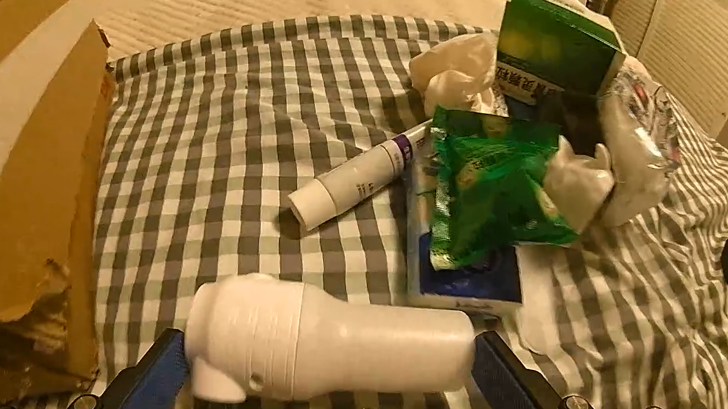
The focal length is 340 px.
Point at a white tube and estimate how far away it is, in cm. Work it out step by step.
Location: (356, 181)
Edges: (353, 158), (374, 194)
Span in pixels = sqrt((374 - 353)**2 + (194 - 158)**2) = 42 px
Actual span ~ 2.0 cm
Distance from the camera = focal length * actual span / span in pixels = 340 * 2.0 / 42 = 16.2 cm
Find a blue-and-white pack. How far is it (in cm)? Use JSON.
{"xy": [464, 283], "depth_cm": 12.7}
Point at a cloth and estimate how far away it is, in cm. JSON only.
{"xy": [232, 123], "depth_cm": 19.9}
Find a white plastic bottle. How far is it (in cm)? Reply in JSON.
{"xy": [326, 346], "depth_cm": 9.7}
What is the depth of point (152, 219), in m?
0.162
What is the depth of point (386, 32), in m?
0.241
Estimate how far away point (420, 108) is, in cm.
20.6
